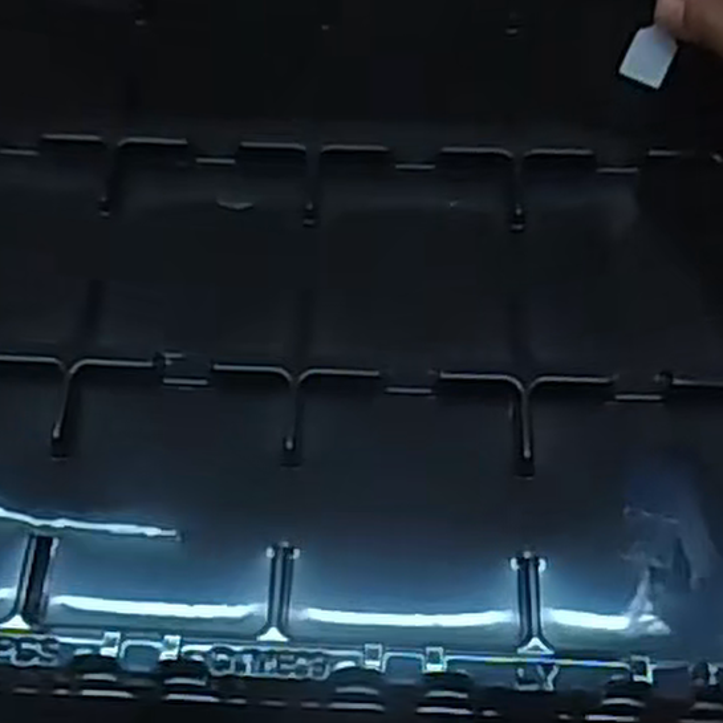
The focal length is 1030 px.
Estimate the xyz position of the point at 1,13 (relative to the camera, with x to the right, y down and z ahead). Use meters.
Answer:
(-0.156, -0.150, 0.453)

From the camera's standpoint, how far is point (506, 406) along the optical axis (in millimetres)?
374

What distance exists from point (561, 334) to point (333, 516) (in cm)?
11.4

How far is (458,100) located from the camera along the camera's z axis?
45.9cm

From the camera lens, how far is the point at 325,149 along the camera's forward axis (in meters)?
0.422

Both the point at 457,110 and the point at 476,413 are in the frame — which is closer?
the point at 476,413

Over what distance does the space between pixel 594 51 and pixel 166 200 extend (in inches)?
7.67

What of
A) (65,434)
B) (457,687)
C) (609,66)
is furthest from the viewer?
(609,66)

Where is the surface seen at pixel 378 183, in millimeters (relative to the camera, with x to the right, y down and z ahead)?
(7, -71, 419)

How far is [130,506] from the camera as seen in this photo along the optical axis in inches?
13.99

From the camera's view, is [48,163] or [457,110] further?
[457,110]

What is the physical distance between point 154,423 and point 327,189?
120 millimetres

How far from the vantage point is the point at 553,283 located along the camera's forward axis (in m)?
0.407

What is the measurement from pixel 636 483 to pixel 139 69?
0.268 meters

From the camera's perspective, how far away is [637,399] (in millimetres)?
375

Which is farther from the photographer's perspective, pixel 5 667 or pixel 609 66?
pixel 609 66

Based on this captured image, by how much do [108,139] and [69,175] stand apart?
24mm

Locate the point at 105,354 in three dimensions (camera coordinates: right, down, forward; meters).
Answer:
(-0.094, -0.002, 0.374)

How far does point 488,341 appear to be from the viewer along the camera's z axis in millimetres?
393

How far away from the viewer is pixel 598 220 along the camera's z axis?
417mm

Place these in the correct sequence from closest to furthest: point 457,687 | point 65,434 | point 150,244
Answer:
point 457,687, point 65,434, point 150,244

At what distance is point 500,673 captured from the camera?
0.315 m

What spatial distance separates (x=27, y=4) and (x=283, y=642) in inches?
11.99
